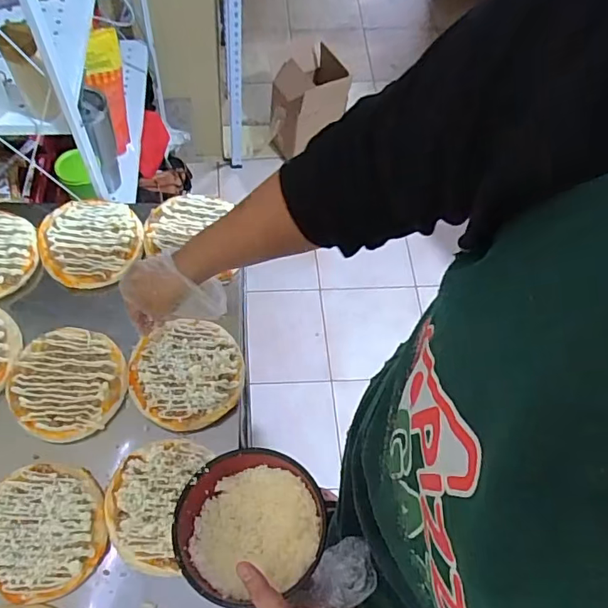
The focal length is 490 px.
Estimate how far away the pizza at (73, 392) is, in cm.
63.8
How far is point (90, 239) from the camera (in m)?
0.716
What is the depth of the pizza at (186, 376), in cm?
63.8
